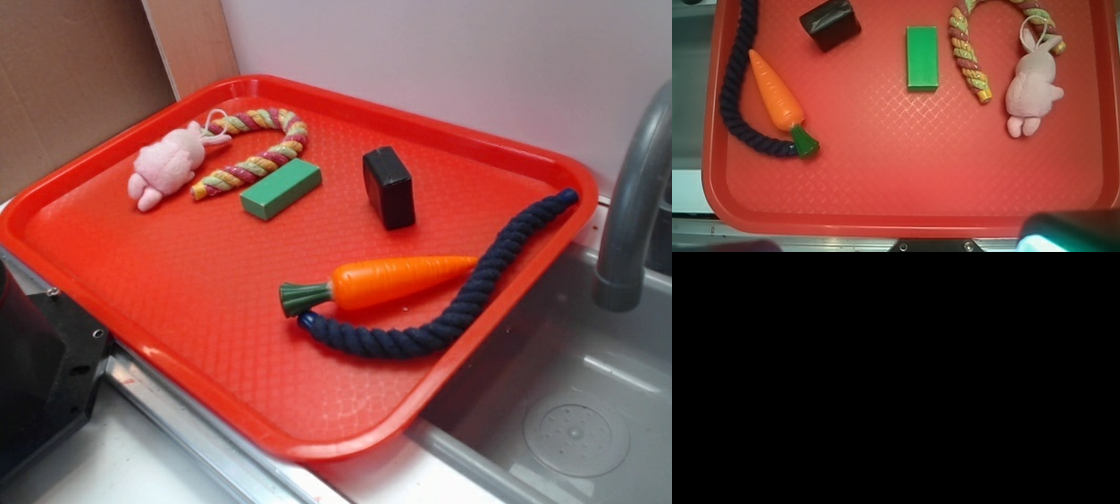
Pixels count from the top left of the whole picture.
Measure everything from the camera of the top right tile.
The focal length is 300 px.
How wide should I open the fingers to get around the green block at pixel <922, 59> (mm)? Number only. 29
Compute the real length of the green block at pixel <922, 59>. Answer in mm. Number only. 61
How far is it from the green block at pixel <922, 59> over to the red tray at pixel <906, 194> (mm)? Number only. 127
